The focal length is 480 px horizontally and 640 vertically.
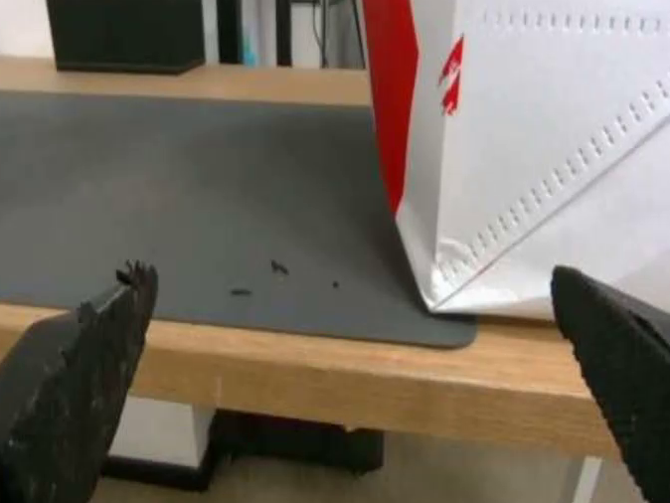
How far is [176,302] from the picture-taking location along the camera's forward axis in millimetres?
259

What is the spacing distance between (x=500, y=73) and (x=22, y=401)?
0.625ft

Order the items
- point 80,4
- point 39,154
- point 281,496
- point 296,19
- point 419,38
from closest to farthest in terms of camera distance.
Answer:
1. point 419,38
2. point 39,154
3. point 80,4
4. point 281,496
5. point 296,19

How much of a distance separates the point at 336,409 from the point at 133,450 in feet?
3.748

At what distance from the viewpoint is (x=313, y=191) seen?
38.2 centimetres

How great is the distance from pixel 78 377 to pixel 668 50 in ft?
0.719

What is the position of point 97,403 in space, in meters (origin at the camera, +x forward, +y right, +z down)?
(0.094, -0.048, 0.023)

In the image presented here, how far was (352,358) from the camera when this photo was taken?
231mm

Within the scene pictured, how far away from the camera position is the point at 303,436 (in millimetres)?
1267

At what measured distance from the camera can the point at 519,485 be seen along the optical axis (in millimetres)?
1249

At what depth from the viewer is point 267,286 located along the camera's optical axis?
273mm

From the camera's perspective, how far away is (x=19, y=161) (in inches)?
16.86

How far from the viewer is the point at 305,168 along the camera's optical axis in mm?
423

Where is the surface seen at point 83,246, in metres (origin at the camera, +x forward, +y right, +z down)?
(0.309, -0.164, -0.003)

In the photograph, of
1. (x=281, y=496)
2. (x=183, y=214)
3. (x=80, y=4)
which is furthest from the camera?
(x=281, y=496)

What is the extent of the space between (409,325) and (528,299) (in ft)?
0.187

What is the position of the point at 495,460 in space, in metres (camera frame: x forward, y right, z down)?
(1.305, 0.435, 0.427)

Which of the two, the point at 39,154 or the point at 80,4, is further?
the point at 80,4

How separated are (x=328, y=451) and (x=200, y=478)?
33.0 cm

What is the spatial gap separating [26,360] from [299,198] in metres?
0.291

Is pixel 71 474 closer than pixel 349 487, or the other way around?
pixel 71 474

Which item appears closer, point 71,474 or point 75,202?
point 71,474

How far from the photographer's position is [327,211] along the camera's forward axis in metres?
0.355
